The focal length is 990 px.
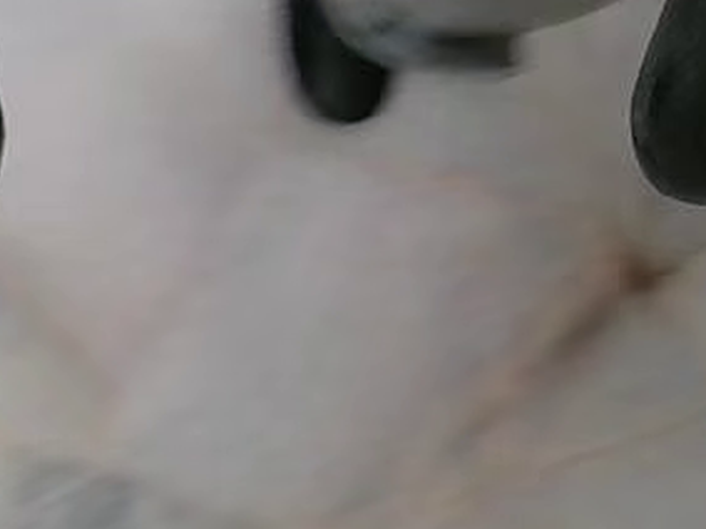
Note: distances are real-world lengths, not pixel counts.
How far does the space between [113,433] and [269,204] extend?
0.540 feet

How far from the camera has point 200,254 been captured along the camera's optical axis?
58.6 cm

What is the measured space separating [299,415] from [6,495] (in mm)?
179

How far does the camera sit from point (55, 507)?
57.8 cm

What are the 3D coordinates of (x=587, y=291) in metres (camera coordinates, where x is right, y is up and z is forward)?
(0.145, -0.016, 0.622)

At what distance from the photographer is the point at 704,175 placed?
99 mm

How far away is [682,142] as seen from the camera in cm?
9.8

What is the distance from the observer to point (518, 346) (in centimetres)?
61.3

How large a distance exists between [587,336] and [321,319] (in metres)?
0.167

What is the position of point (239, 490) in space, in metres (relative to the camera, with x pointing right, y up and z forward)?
(-0.068, -0.135, 0.590)

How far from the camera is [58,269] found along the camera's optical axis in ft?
1.889

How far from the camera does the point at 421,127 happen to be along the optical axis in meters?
0.602

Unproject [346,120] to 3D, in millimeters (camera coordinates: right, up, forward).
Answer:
(-4, 86, 586)

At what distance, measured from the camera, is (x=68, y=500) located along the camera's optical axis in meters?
0.579

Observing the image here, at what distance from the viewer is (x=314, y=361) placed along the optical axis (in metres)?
0.595
